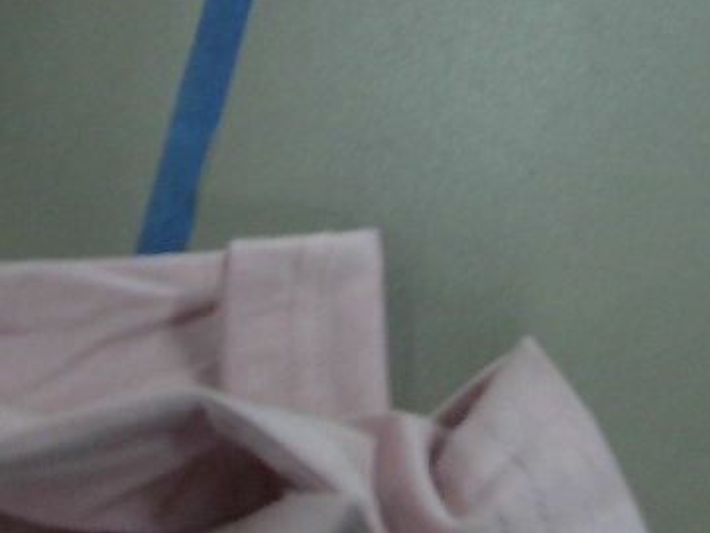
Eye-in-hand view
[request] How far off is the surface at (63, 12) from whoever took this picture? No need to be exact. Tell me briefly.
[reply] 19 centimetres from the camera.
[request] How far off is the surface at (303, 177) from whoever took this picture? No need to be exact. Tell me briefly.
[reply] 20 centimetres from the camera.
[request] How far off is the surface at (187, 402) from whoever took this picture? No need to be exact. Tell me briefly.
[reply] 17 centimetres from the camera.
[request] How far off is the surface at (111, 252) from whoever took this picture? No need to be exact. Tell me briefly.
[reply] 19 centimetres from the camera.
